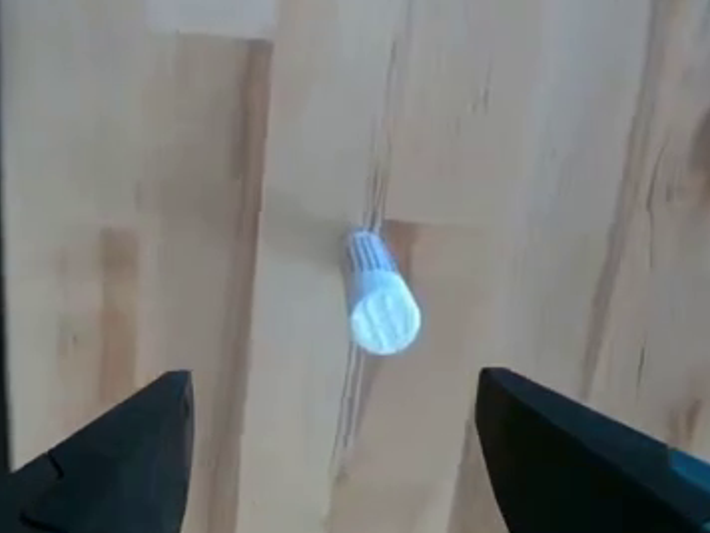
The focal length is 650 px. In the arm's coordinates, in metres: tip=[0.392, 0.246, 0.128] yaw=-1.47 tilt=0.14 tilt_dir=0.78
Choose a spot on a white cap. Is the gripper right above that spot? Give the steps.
White cap: pixel (383, 314)
Going straight down, the gripper lands at: (346, 290)
Gap right in the picture ≈ 0.010 m
Gap up in the picture ≈ -0.003 m
Picture right, in the arm's axes = (cos(yaw), sin(yaw)) = (cos(-1.47), sin(-1.47)) = (0.101, -0.995)
Picture up, in the arm's axes = (-sin(yaw), cos(yaw)) = (0.995, 0.101)
Move = gap right * picture right + gap up * picture up = 0.010 * (0.101, -0.995) + (-0.003) * (0.995, 0.101) = (-0.002, -0.010) m
Target = tip + move = (0.392, 0.246) + (-0.002, -0.010) = (0.390, 0.236) m
Distance to move = sqrt((-0.002)^2 + (-0.010)^2) = 0.010 m
Lined up (within 0.02 m)? 0.010 < 0.02, so yes
